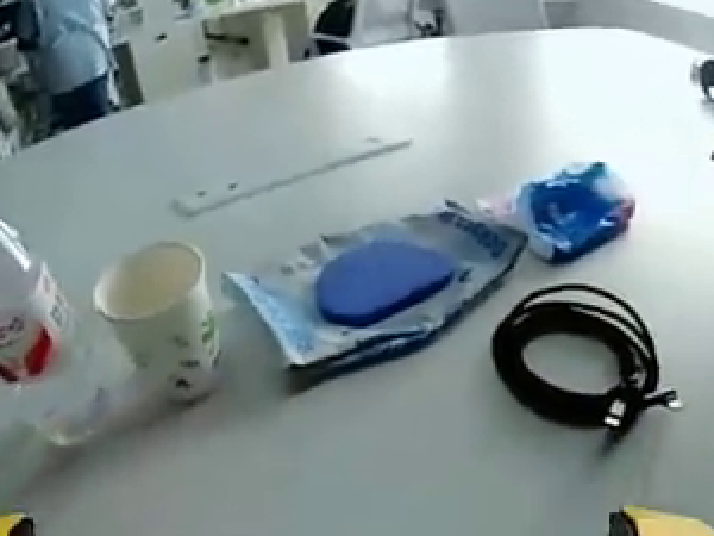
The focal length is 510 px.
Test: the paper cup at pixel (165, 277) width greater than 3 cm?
Yes

